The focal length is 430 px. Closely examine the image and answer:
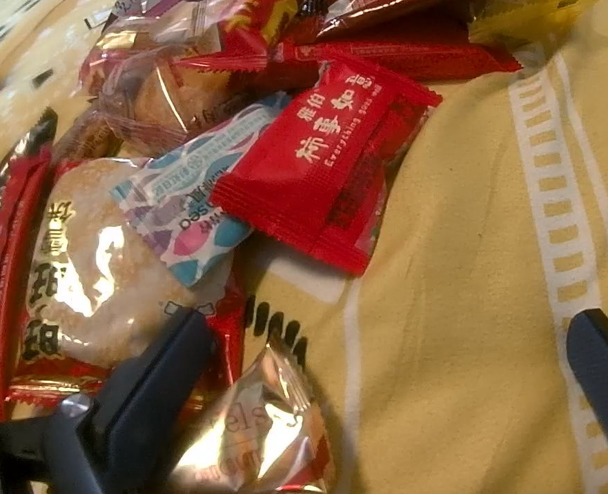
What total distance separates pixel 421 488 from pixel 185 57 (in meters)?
0.16

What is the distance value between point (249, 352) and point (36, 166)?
13.9 cm

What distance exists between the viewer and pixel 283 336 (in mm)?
112

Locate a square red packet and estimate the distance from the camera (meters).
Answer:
[326,162], 0.117 meters

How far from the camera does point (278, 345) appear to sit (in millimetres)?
105

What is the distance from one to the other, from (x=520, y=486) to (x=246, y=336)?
0.260ft

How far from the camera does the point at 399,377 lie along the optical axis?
9.5 centimetres

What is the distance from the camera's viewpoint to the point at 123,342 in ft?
0.36

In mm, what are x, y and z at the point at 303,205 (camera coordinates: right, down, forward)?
(0, -11, 115)

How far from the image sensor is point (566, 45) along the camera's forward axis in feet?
0.46

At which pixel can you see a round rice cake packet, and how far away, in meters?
(92, 265), 0.118 meters

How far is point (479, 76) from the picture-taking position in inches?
5.66

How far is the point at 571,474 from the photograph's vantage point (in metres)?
0.07

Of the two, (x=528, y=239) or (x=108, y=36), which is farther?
(x=108, y=36)

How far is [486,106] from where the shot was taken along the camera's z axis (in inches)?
5.28

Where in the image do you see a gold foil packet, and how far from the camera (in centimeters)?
(257, 438), 8.7 centimeters

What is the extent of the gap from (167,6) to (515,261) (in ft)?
0.78

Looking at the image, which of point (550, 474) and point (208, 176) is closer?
point (550, 474)

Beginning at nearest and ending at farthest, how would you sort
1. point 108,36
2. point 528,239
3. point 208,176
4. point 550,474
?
point 550,474 < point 528,239 < point 208,176 < point 108,36

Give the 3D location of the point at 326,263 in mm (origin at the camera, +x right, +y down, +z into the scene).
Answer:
(6, 4, 115)
